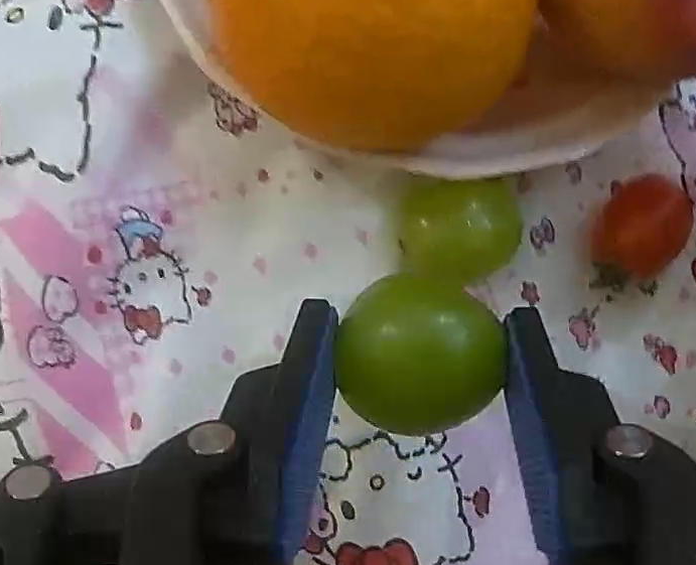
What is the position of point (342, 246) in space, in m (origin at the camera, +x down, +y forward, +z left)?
(-0.011, 0.182, 0.001)

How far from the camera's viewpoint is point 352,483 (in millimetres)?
171

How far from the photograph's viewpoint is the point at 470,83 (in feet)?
0.432

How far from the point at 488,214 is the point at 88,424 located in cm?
13.0

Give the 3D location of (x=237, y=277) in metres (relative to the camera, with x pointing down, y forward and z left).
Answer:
(-0.001, 0.180, 0.032)

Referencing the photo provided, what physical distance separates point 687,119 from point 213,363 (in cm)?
18.0

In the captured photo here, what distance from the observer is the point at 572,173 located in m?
0.191

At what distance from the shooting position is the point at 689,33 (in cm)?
12.4

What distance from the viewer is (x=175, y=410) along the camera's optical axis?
0.172 m

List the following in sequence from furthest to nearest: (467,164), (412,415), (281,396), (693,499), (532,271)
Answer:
(532,271) → (467,164) → (412,415) → (281,396) → (693,499)

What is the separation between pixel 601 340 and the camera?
18.4cm

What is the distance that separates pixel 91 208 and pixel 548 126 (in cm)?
13.6

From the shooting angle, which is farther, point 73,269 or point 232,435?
point 73,269

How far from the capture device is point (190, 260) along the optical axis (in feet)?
0.589

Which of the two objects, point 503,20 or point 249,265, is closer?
point 503,20

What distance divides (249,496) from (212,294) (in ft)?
0.345

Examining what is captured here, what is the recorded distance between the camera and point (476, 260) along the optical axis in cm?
16.6

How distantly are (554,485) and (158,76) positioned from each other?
0.161 m

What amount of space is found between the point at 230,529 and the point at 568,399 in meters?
0.055

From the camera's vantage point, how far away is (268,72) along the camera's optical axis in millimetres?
131

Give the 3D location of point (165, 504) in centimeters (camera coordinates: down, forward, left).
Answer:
(2.9, 7.4, 2.3)

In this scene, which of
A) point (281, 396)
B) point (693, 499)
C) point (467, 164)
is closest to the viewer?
point (693, 499)

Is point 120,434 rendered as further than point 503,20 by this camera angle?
Yes
